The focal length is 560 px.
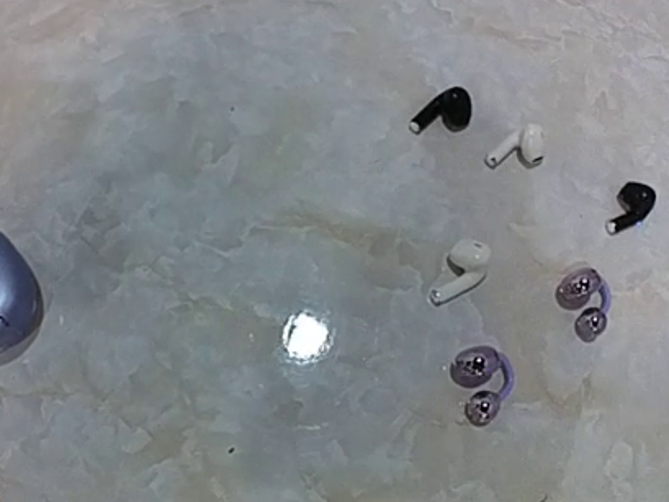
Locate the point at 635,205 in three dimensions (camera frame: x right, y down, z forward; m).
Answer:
(0.147, -0.023, 0.245)

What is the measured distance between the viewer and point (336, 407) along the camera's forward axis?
0.214 metres

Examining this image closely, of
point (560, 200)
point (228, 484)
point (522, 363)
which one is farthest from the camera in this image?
point (560, 200)

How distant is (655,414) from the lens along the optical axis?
0.217 meters

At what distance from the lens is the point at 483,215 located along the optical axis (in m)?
0.244

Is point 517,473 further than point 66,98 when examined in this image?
No

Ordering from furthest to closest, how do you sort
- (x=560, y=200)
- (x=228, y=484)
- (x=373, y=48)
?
(x=373, y=48) → (x=560, y=200) → (x=228, y=484)

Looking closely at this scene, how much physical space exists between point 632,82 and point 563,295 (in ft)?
0.461

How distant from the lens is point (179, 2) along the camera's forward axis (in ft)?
0.924

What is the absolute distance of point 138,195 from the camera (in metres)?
0.241

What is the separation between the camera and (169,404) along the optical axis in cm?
21.1

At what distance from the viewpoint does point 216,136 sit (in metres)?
0.252

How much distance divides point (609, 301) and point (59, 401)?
0.796ft

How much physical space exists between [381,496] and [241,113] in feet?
0.592

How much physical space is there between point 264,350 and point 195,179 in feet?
0.275

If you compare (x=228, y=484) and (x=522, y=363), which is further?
(x=522, y=363)

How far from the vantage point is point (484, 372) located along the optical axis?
0.694 feet

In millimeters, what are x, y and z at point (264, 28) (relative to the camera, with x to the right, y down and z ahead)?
(-35, -117, 276)

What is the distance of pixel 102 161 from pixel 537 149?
20.4 centimetres

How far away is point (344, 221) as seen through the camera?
9.47 inches

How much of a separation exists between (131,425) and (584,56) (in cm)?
29.5

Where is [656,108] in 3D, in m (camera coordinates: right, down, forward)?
(0.182, -0.079, 0.272)

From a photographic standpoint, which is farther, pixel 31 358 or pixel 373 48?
pixel 373 48
